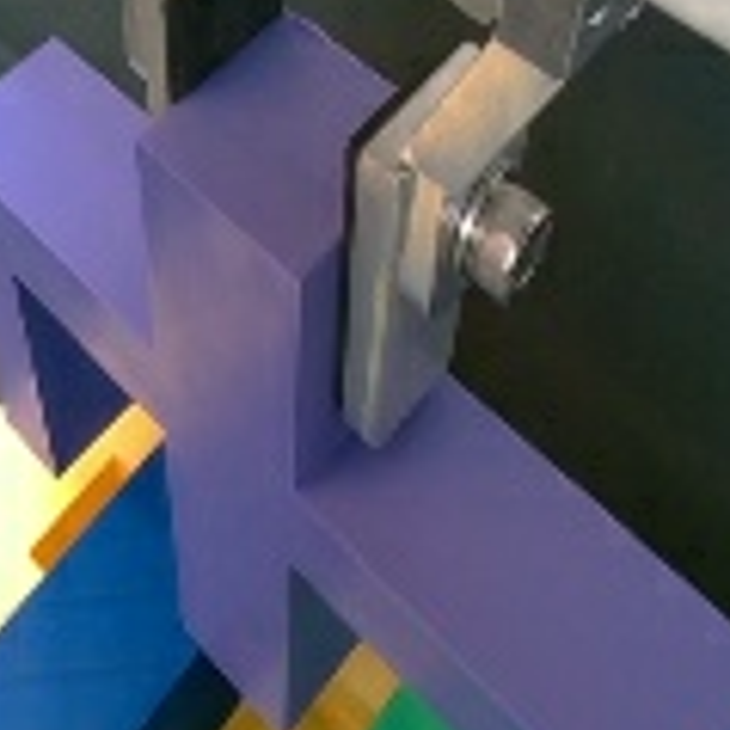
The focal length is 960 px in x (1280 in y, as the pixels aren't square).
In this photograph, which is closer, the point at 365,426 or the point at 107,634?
the point at 365,426

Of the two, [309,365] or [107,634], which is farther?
[107,634]

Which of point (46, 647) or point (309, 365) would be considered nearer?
point (309, 365)

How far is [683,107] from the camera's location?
255mm

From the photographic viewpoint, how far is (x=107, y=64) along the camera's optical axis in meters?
0.388

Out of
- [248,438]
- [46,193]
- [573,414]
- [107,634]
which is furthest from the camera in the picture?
[573,414]

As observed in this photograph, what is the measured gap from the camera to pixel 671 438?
11.46 inches

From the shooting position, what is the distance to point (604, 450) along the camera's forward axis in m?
0.307

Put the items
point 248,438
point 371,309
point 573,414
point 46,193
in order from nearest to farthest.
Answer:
point 371,309
point 248,438
point 46,193
point 573,414

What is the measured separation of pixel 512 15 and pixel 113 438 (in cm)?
17.1

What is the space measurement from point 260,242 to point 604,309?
18.4 centimetres

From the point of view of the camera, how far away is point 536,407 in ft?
1.047

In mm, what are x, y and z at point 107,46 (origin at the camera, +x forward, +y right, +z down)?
(383, -103, -95)

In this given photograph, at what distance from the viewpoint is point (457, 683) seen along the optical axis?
0.139 metres

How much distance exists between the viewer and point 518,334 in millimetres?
312

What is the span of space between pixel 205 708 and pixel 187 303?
0.099 m

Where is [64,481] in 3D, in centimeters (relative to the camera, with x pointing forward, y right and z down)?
(25.3, -8.2, 2.4)

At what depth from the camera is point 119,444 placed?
0.855 feet

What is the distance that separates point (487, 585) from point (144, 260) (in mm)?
74

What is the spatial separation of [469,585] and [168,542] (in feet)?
0.306

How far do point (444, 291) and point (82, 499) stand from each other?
0.528 feet

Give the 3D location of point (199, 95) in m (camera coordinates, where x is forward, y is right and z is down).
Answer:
(0.141, -0.024, -0.029)

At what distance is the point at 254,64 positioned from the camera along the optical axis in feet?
0.475
